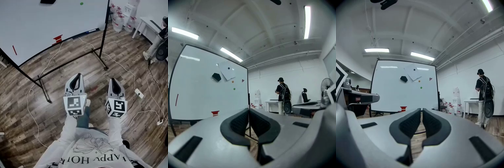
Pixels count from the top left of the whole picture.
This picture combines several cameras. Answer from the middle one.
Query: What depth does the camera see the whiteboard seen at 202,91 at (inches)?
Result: 16.2
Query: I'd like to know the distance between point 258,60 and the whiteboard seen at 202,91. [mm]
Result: 3443
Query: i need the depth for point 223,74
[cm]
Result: 66.1
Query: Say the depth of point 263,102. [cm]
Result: 287.1
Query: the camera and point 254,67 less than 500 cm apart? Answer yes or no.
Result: yes
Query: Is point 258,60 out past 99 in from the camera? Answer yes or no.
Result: yes
